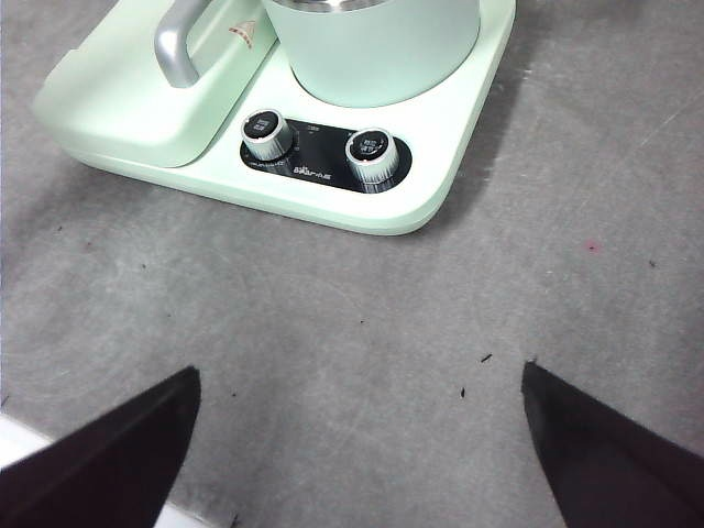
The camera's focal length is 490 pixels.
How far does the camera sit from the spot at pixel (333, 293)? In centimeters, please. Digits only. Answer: 36.6
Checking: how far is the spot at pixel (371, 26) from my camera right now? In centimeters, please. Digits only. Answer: 31.1
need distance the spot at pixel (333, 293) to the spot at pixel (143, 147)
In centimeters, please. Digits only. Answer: 17.9
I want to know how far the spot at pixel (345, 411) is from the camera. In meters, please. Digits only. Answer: 0.323
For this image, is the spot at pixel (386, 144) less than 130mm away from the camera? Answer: no
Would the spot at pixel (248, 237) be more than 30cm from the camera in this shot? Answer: yes
